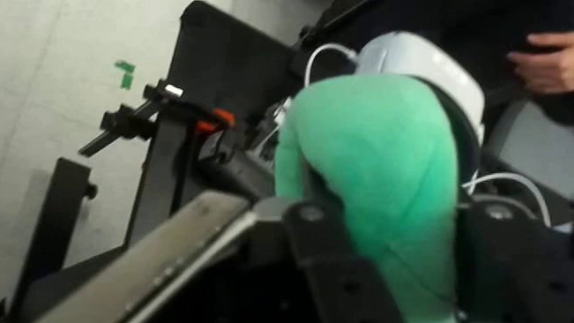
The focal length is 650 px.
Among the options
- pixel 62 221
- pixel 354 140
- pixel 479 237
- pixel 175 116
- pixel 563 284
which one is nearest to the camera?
pixel 563 284

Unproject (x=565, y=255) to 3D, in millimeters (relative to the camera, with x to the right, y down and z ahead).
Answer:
(48, 16, 115)

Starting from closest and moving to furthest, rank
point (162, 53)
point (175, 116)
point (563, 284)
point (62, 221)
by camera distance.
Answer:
point (563, 284) → point (175, 116) → point (62, 221) → point (162, 53)

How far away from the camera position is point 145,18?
1.60 metres

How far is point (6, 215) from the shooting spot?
1.29 m

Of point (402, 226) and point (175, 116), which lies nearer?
point (402, 226)

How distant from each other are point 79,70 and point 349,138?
1422 millimetres

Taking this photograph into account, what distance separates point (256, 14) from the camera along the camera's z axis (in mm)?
1827

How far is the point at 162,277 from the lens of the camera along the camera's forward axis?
109 millimetres

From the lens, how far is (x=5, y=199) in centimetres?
129.8

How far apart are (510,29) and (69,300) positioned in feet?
3.53

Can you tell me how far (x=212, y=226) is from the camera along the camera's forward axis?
122mm

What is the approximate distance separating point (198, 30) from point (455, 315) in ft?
2.12

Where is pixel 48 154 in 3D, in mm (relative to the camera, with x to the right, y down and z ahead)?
(-513, -15, 1369)

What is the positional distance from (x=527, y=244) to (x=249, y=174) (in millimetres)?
565

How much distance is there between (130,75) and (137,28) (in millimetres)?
129

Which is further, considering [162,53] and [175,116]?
[162,53]

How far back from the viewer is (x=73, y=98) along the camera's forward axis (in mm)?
1438

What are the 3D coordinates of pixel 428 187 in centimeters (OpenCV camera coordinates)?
(3.1, 0.6, 14.3)

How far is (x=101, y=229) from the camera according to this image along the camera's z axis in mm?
1360

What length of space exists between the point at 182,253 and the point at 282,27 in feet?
5.91

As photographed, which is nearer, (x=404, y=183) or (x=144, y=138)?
(x=404, y=183)

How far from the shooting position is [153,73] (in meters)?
1.57
